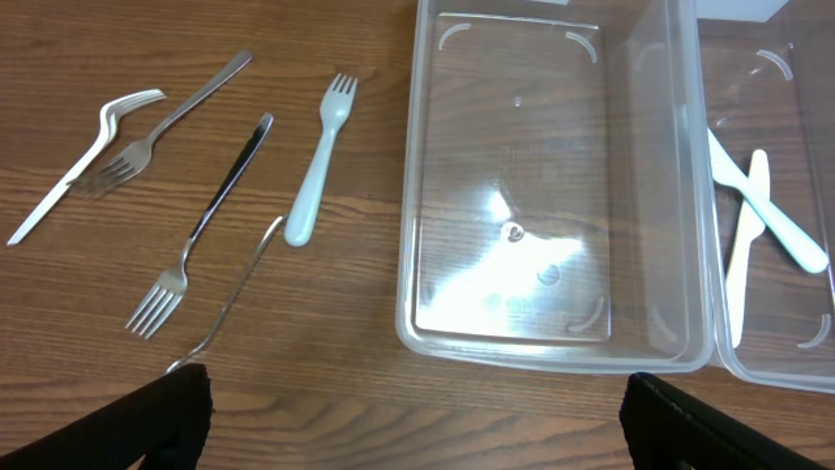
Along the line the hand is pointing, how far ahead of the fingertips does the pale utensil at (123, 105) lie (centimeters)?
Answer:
30.0 cm.
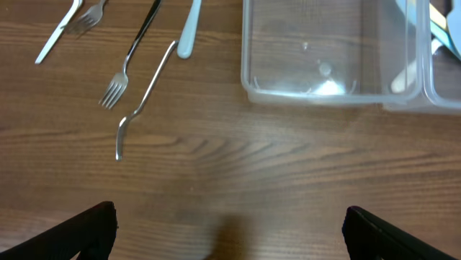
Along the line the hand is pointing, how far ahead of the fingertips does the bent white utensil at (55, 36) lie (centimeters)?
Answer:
30.6 cm.
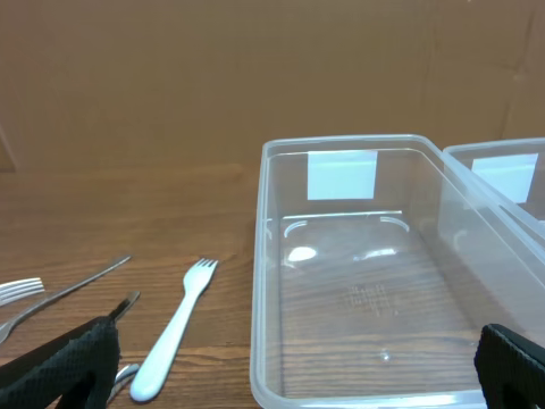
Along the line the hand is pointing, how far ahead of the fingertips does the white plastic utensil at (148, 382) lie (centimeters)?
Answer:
11.0 cm.
